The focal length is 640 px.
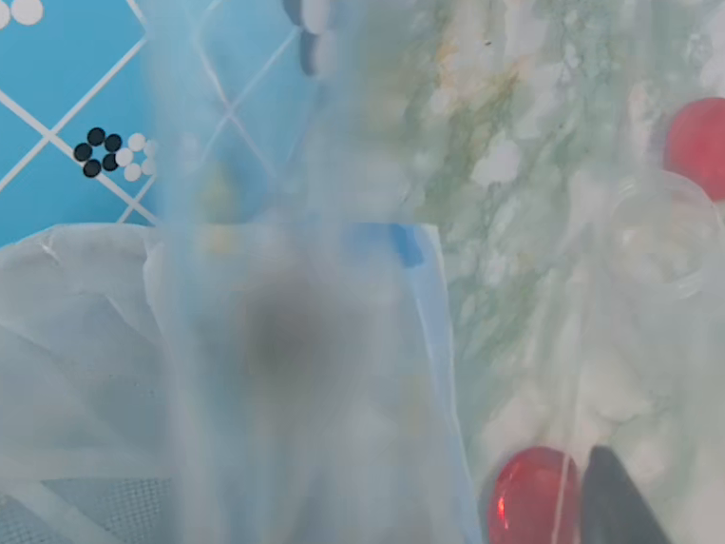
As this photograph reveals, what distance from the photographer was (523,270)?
19.71 inches

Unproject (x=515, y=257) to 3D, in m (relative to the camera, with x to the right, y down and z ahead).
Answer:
(0.125, -0.013, 0.509)

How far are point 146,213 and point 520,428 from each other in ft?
1.26

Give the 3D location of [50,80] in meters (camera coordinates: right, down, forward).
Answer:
(-0.235, -0.141, 0.508)

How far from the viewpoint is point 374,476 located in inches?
14.95

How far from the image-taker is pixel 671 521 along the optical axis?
36.6cm

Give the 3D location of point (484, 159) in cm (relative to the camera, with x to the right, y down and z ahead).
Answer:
(12.4, -10.7, 62.3)

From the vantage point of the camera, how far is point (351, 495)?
1.245 ft

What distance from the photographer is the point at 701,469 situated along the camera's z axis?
36.7 centimetres

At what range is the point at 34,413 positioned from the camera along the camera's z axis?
328mm

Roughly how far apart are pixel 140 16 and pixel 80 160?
121mm

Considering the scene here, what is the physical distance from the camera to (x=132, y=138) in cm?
57.9

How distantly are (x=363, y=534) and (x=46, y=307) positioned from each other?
18.0 cm

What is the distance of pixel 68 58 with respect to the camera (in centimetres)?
50.8

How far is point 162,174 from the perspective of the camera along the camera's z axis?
22.97 inches
